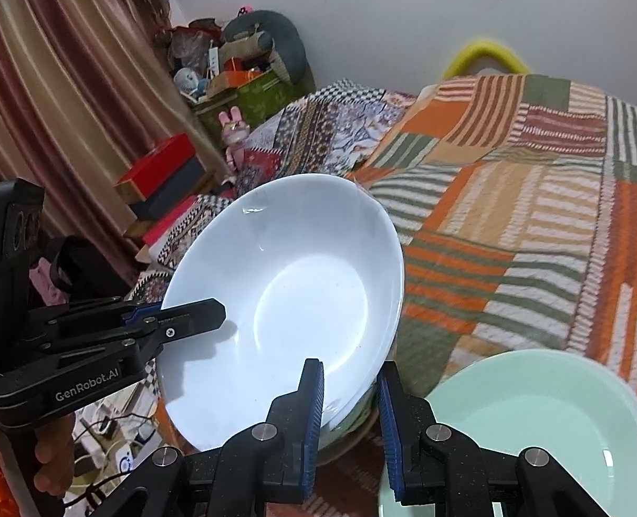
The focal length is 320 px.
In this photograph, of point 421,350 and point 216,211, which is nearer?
point 421,350

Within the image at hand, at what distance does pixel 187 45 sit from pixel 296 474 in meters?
2.111

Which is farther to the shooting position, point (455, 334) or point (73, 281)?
point (73, 281)

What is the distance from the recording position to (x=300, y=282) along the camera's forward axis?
18.9 cm

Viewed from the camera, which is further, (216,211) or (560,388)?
(216,211)

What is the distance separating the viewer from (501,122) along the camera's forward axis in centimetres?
55.5

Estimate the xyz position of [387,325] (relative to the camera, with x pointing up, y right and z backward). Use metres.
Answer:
(-0.024, 0.025, -0.115)

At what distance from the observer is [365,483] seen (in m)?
0.187

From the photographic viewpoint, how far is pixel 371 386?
0.105 metres

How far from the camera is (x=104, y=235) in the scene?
140.1cm

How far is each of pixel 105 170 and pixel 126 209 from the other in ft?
0.768

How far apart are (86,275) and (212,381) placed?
4.544ft

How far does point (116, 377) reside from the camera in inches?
4.39

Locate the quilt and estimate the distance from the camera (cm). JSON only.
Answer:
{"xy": [591, 218], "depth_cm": 25.8}

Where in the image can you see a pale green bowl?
(538, 442)

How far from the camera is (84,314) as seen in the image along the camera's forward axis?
0.161 meters

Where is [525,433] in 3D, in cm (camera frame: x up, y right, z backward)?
(-11.3, 13.6, -15.8)

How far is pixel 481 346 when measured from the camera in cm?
22.7

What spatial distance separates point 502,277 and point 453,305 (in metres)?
0.056
